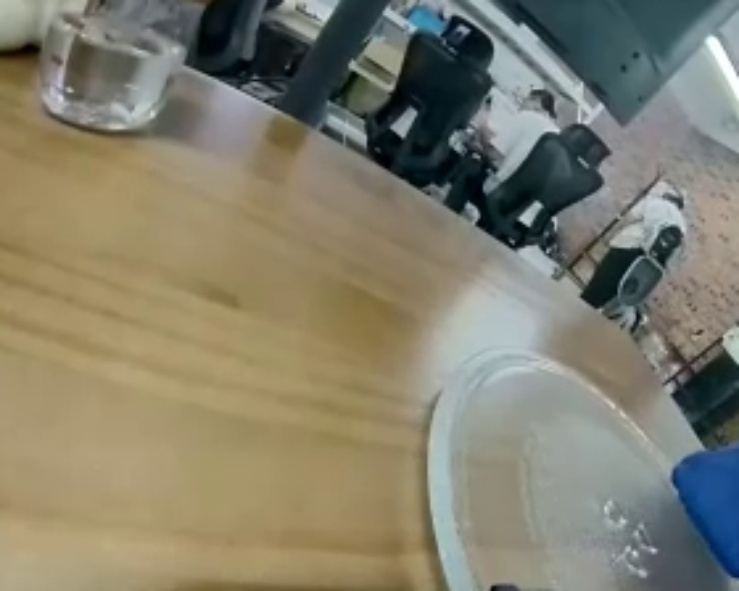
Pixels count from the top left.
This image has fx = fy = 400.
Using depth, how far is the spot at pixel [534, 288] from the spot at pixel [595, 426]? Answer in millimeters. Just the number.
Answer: 198
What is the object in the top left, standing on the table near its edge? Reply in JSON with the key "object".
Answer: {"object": "clear glass"}
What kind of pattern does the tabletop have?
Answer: The tabletop has a wood grain pattern with light and darker brown streaks.
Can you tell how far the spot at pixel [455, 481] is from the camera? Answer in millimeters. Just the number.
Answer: 125
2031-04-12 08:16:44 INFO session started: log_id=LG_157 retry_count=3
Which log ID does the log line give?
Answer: LG_157
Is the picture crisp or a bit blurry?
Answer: A bit blurry
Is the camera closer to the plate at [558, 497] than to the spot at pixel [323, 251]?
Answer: yes
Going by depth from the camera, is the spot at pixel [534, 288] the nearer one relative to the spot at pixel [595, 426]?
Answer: no
